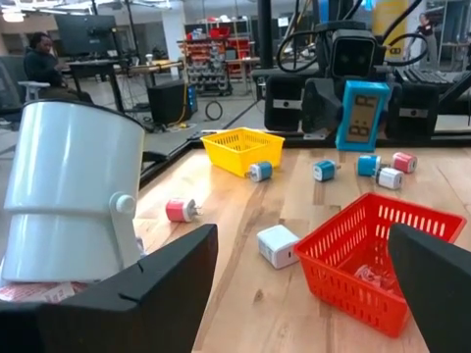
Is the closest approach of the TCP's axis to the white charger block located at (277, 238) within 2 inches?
Nope.
